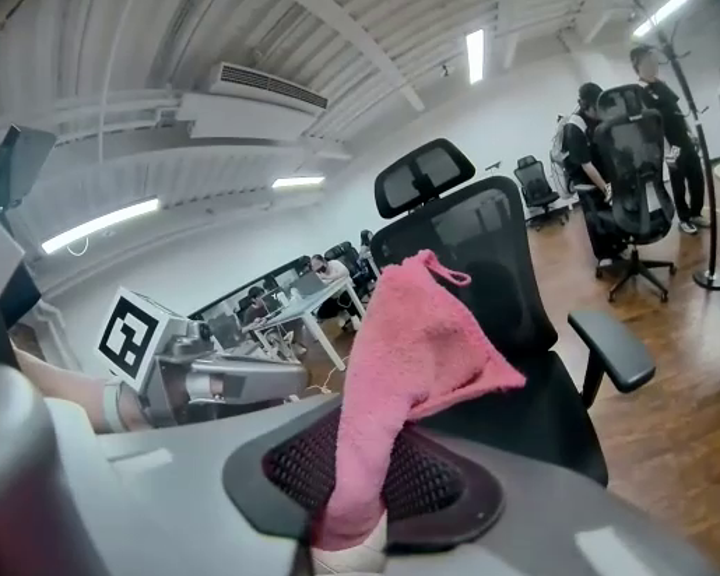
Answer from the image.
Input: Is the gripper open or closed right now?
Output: Closed on something
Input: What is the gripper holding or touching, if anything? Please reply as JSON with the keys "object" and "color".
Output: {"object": "cloth", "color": "pink"}
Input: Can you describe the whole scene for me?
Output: This is a wide, fisheye-style view of an office with white walls, a wooden floor and long ceiling lights. A black mesh office chair stands close to the camera, with a pink cloth in front of it. Farther back, some people are at desks on the left, and two people stand near another office chair on the right.
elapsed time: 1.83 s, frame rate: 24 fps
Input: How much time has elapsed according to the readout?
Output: The elapsed time is 1.83 s.
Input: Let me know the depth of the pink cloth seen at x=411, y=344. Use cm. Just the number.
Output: 8.9
